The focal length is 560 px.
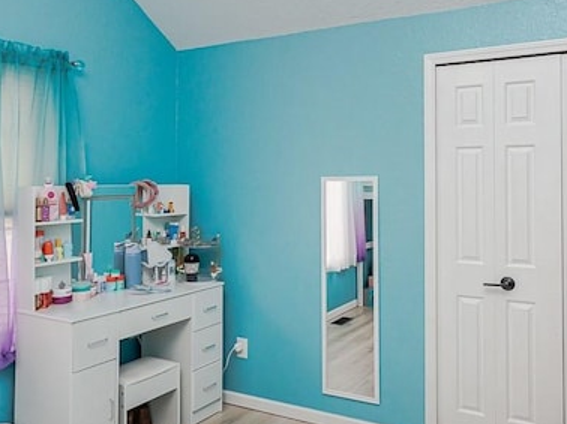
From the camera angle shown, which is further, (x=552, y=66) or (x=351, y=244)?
(x=351, y=244)

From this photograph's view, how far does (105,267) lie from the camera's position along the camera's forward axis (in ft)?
10.6

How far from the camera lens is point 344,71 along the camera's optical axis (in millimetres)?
3323

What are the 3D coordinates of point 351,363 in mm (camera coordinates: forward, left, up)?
(3362, -400, -892)

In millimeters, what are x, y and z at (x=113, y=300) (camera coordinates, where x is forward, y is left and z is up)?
(2974, 911, -471)

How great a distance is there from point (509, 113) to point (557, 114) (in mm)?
219

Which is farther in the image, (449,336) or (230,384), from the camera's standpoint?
(230,384)

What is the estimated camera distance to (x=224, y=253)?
3796 millimetres

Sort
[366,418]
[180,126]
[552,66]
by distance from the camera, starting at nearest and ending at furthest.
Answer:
[552,66] → [366,418] → [180,126]

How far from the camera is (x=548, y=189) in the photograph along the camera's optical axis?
2.83 meters

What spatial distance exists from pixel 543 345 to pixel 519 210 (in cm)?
68

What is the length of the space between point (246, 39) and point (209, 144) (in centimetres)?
75

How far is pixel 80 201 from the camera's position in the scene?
3100mm

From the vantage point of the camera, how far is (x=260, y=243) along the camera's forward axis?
12.0 ft

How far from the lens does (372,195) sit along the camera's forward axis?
3252 millimetres

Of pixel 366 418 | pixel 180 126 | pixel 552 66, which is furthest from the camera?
pixel 180 126

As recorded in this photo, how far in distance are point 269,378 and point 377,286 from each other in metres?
0.97

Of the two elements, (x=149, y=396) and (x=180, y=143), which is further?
(x=180, y=143)

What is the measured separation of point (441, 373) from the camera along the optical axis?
312cm

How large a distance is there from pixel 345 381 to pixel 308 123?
61.8 inches

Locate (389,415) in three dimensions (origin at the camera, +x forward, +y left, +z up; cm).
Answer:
(323, -59, -115)

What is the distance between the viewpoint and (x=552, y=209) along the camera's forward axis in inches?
111

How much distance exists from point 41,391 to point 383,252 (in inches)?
75.8
